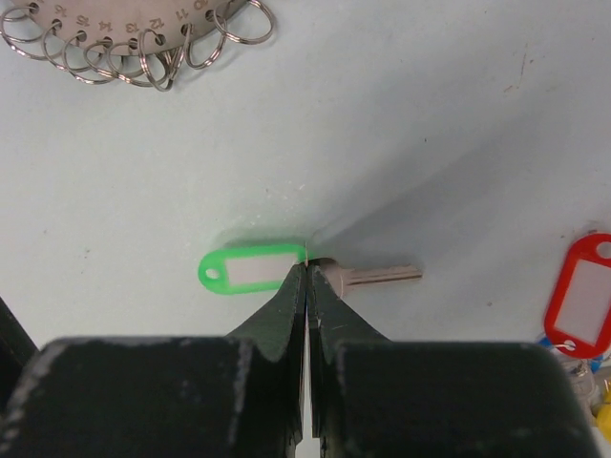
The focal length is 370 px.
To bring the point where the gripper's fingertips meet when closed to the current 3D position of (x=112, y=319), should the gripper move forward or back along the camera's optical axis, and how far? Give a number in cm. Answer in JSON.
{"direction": "forward", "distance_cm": 3.0}

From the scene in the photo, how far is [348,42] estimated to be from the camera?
0.143 m

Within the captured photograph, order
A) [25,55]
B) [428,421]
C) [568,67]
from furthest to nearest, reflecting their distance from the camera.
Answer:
1. [25,55]
2. [568,67]
3. [428,421]

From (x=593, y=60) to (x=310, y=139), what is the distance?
4.21 inches

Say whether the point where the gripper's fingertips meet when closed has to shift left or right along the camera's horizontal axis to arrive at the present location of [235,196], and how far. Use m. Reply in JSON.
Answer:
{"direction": "left", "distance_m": 0.031}

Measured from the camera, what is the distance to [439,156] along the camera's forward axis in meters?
0.146

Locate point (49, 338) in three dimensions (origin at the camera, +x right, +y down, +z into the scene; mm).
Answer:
(-132, 54, 186)

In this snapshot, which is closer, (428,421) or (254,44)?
(428,421)

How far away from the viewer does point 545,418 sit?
0.030m

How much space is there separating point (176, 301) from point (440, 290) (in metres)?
0.118

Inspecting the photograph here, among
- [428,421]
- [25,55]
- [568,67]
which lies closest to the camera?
[428,421]

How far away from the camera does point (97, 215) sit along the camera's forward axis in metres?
0.171

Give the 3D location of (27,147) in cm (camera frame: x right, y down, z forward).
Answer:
(-13.0, -3.8, 16.9)

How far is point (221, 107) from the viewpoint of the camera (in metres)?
0.154

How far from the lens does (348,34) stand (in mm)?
143

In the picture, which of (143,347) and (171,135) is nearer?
(143,347)

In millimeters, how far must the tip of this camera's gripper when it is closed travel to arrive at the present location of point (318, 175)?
40

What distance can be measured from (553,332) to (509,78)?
10.1cm

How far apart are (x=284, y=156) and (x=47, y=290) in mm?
136

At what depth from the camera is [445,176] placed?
0.484 ft

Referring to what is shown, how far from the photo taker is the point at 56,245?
0.579 ft

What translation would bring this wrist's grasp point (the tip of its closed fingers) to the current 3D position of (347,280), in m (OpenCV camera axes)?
(0.017, 0.004, 0.008)

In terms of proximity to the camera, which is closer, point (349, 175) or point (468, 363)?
point (468, 363)

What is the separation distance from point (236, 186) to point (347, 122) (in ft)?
0.176

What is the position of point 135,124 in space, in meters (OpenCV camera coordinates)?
(-0.076, -0.046, 0.160)

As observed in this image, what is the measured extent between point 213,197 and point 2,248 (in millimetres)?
113

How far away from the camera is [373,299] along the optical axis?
160 mm
